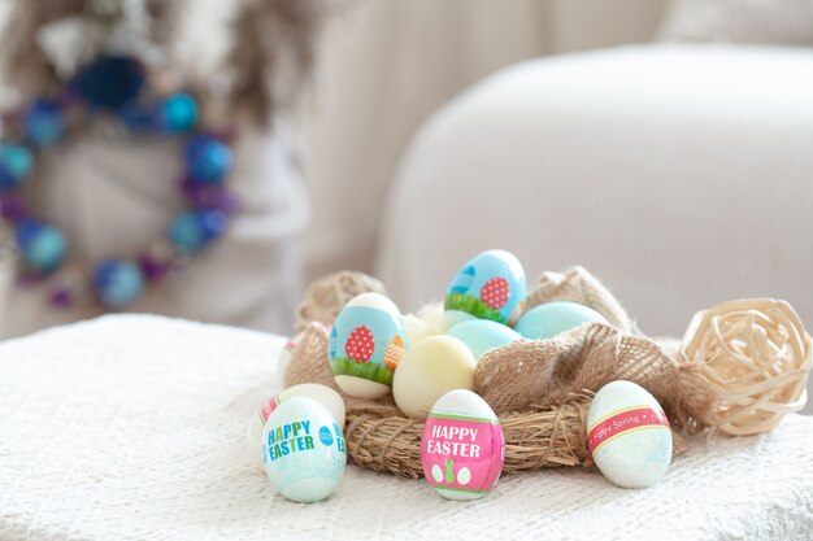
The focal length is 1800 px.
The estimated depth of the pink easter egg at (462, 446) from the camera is 0.94 meters.
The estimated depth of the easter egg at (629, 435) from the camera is 0.96 meters.
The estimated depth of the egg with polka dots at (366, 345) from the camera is 1.01 meters.
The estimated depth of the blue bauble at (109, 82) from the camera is 1.76 meters.
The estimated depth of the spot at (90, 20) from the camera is 1.77 meters.
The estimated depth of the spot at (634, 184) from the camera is 1.46 meters.
